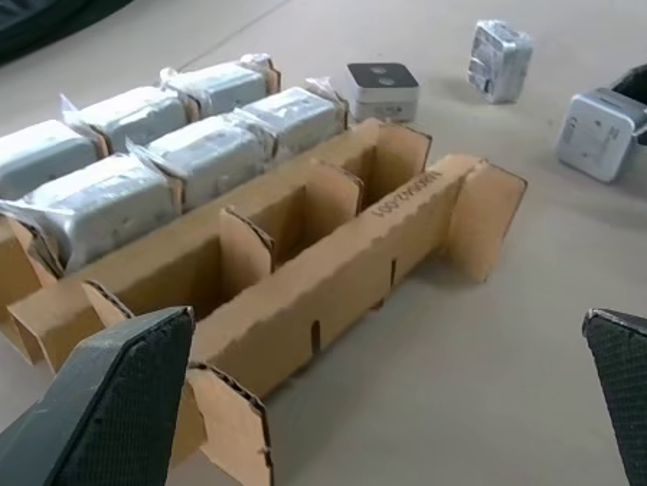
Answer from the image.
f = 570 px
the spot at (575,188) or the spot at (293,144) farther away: spot at (575,188)
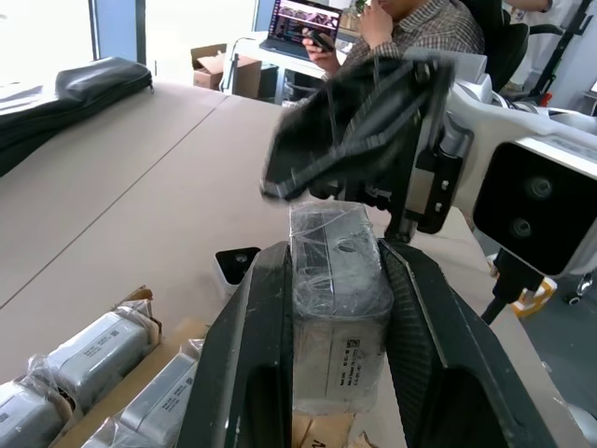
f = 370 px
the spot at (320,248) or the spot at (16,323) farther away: spot at (16,323)
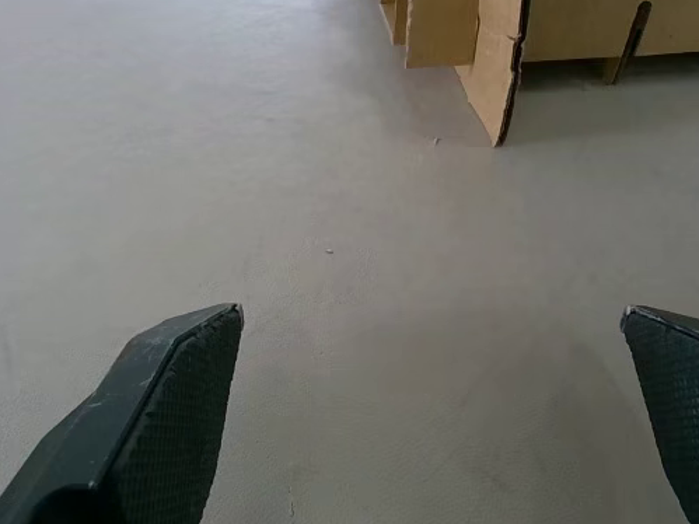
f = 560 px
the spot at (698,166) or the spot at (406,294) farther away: spot at (698,166)
